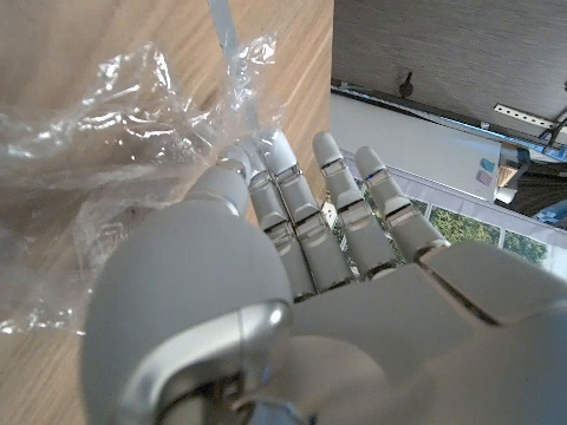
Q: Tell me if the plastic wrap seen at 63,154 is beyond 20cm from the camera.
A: No.
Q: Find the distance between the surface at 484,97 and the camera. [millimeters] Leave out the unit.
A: 1441
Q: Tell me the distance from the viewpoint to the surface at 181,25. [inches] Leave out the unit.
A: 6.2
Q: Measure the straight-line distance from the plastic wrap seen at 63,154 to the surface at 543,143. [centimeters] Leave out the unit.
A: 217.3
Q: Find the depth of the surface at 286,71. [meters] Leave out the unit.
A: 0.289
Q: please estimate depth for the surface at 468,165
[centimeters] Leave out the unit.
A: 156.7
